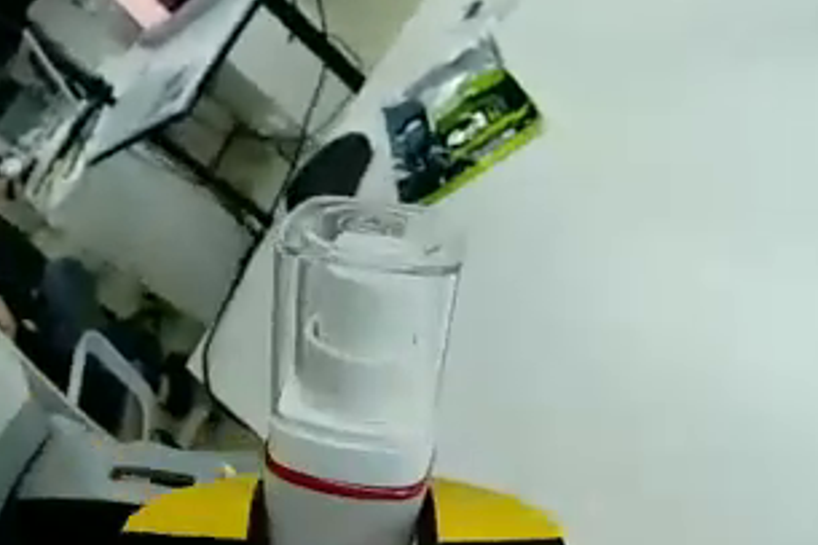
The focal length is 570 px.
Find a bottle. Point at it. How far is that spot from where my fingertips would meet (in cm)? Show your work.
Where the fingertips would meet: pixel (383, 454), depth ≈ 12.8 cm
Bottle: pixel (368, 272), depth ≈ 7.9 cm
Forward = object depth − fingertip depth = 7.9 − 12.8 = -4.9 cm
Right of the fingertips ≈ -0.7 cm
Down from the fingertips ≈ -4.8 cm
Total distance = √(forward² + right² + down²) = √((-4.9)² + (-0.7)² + (-4.8)²) = 6.9 cm
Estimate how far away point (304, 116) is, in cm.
204.6
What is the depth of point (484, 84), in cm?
40.4
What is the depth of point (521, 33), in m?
0.415
